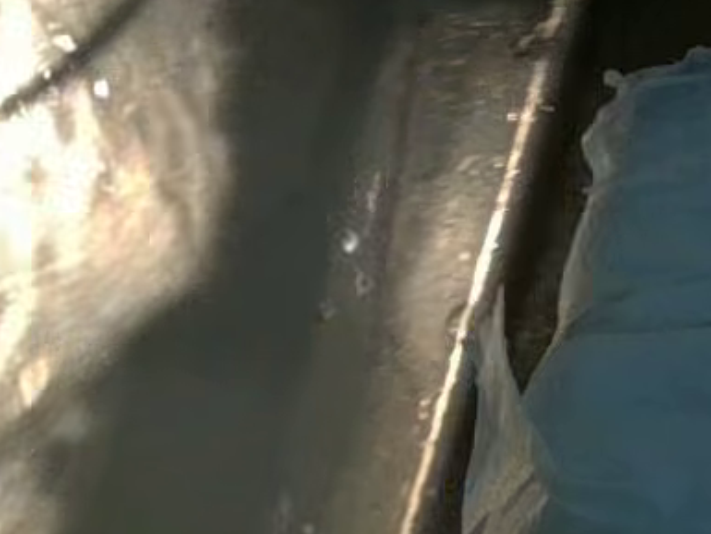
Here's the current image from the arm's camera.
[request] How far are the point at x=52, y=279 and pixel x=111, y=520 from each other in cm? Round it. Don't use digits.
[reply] Nine centimetres.
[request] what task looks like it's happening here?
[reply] can't really tell, the view is too close and blurry to show a clear task.
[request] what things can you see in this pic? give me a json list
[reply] ["blue item with a ragged whitish edge", "dark surface with a bright shiny edge", "blurry bright shiny area", "small pale spots"]
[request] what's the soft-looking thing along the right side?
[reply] maybe a cloth or plastic wrap, unclear
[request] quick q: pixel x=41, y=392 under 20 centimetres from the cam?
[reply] Nope.
